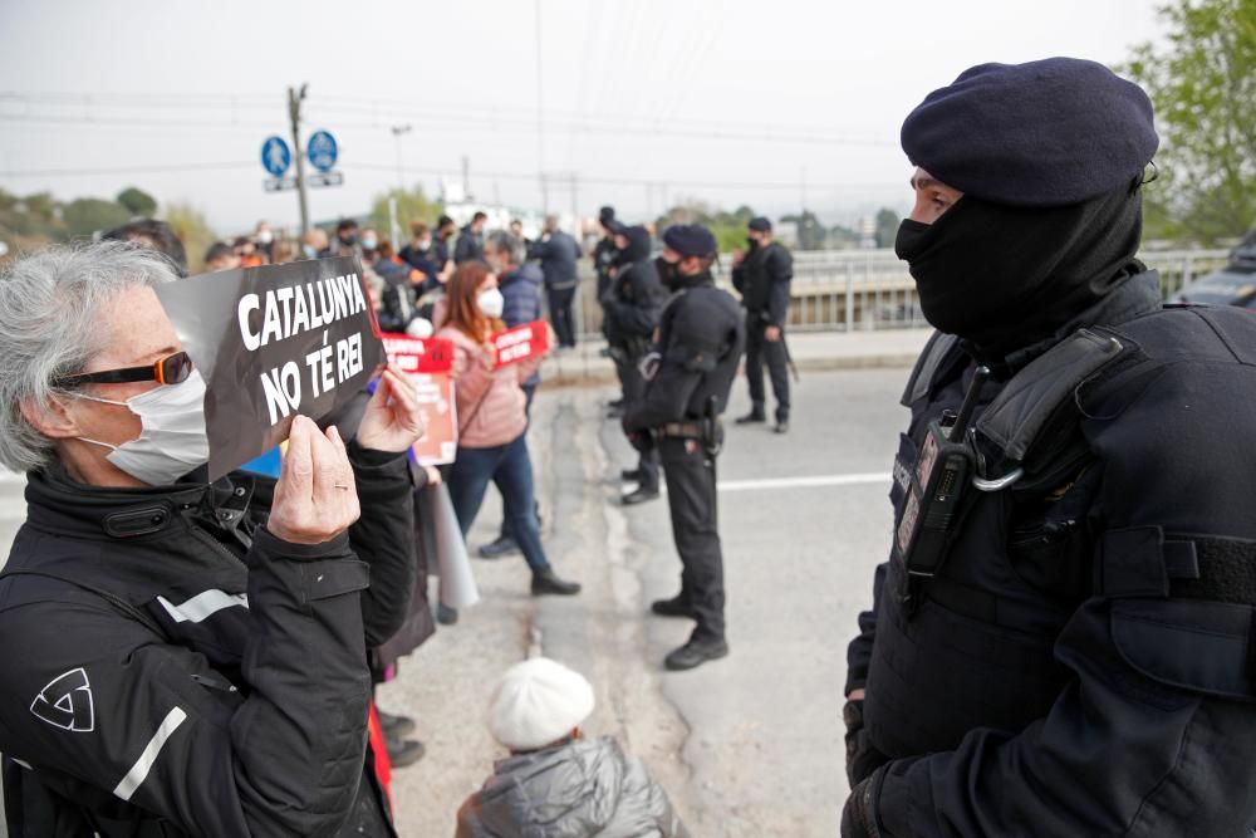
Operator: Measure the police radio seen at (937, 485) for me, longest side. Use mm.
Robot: 195 millimeters
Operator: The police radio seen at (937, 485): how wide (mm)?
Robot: 51 millimeters
